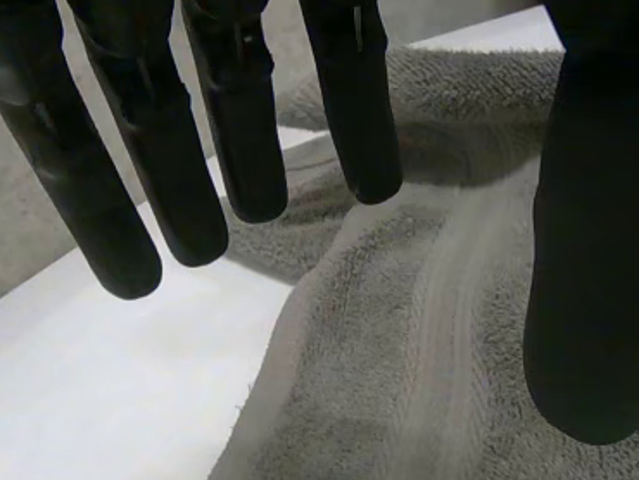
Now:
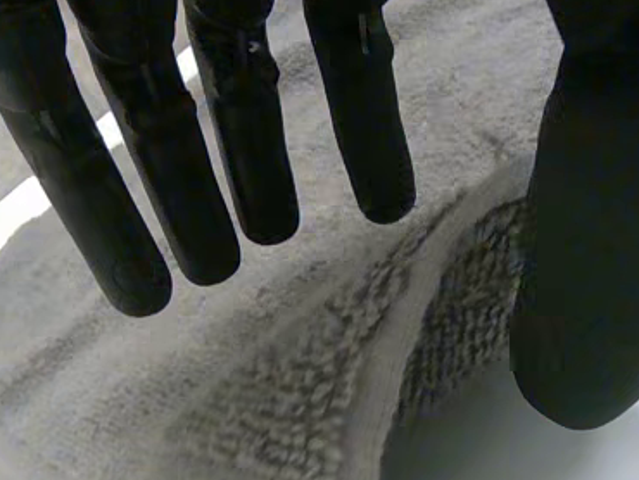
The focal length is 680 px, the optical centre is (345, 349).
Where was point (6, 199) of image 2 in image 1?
out of view
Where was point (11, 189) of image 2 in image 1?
out of view
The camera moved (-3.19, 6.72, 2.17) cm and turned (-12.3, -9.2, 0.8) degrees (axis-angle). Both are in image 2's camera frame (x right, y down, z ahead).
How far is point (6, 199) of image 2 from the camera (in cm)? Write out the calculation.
Match in image 1: out of view, so can't triangulate
Depth ≈ 60.3 cm
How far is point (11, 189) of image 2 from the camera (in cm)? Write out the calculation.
Match in image 1: out of view, so can't triangulate
Depth ≈ 61.2 cm
